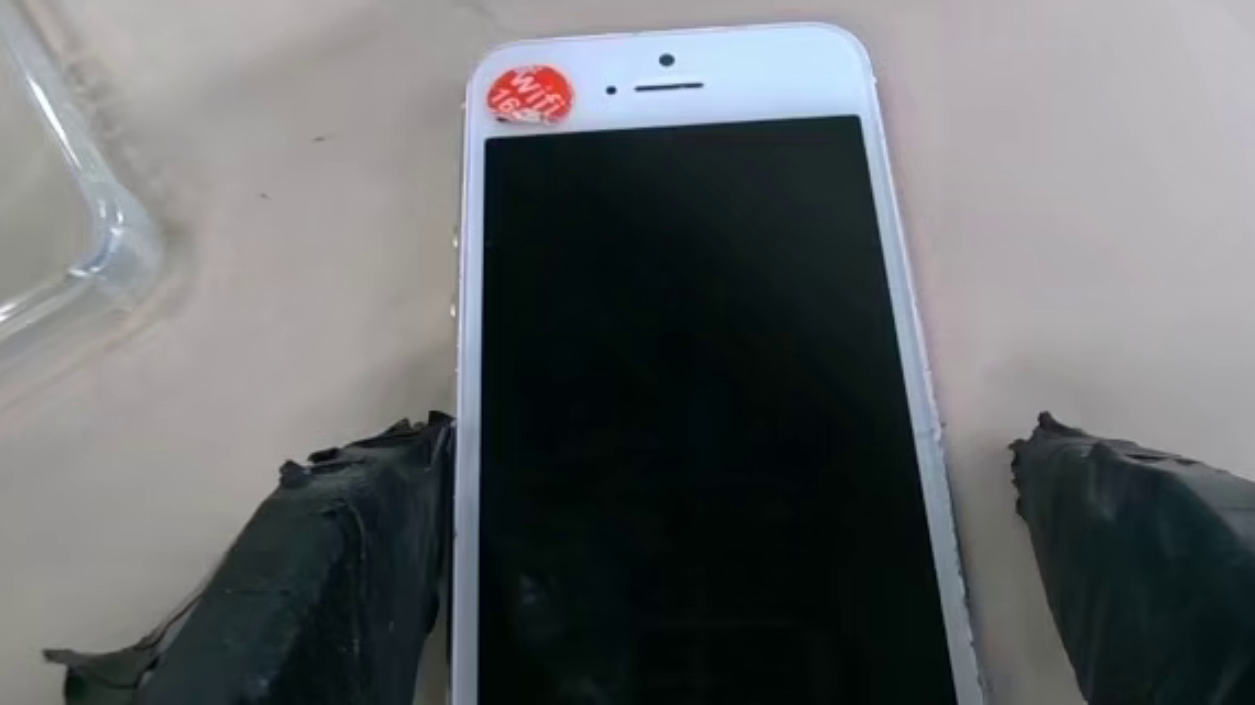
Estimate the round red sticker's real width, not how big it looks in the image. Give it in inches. 0.5
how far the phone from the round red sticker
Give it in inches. 2.6
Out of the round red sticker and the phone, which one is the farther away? round red sticker
